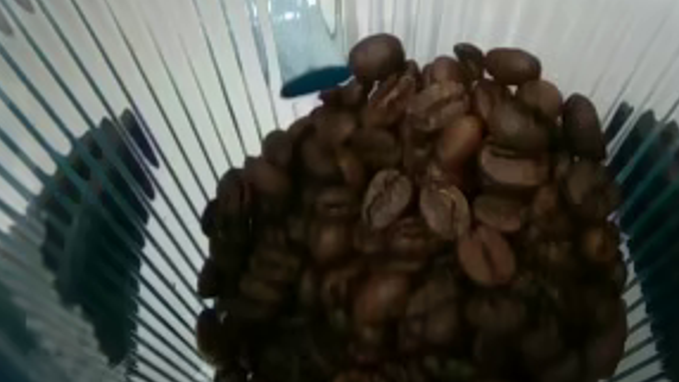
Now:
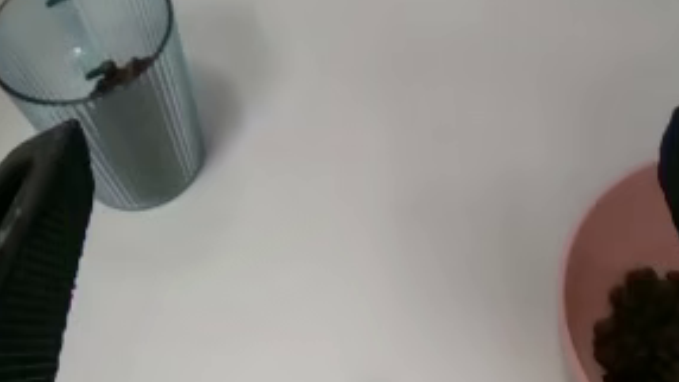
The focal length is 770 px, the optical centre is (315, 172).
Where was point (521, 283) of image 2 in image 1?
out of view
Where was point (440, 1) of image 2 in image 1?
out of view
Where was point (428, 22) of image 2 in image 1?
out of view
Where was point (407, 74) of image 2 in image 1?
out of view
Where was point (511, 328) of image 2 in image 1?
out of view
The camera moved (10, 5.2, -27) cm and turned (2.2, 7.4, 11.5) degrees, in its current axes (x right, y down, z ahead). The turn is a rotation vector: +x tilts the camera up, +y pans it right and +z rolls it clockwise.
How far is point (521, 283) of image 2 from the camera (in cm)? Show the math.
Match in image 1: out of view, so can't triangulate
Depth ≈ 37.1 cm
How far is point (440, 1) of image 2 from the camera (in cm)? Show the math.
Match in image 1: out of view, so can't triangulate
Depth ≈ 46.8 cm
